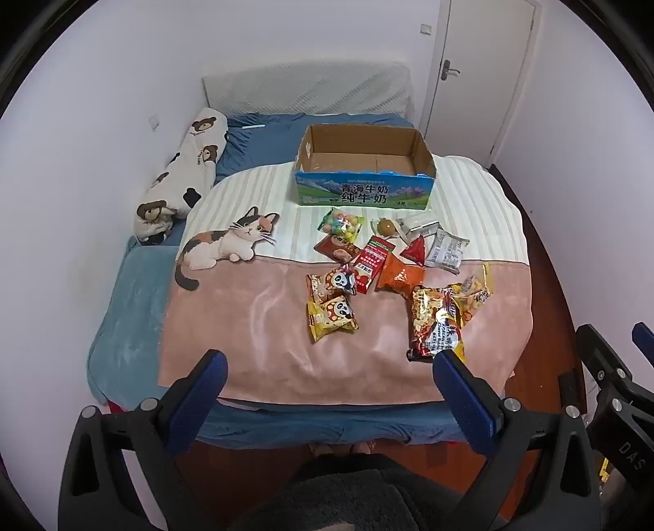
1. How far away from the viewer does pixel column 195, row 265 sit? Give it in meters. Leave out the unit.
0.484
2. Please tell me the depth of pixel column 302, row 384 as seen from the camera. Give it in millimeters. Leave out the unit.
395
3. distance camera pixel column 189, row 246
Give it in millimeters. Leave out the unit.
517
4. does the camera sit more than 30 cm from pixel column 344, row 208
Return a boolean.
true
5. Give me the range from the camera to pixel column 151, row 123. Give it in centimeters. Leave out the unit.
93.0
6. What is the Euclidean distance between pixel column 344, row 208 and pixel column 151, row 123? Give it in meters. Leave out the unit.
1.290
